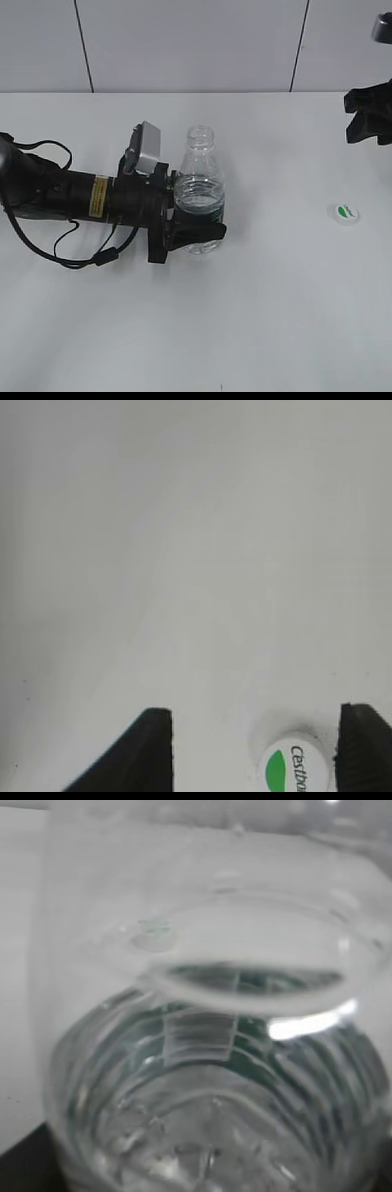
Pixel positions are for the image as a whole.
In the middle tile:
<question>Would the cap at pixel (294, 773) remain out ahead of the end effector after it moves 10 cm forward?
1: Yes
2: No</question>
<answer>2: No</answer>
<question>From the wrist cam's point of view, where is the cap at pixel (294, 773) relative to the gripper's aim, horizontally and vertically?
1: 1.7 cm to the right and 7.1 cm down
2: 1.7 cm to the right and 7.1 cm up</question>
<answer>1: 1.7 cm to the right and 7.1 cm down</answer>
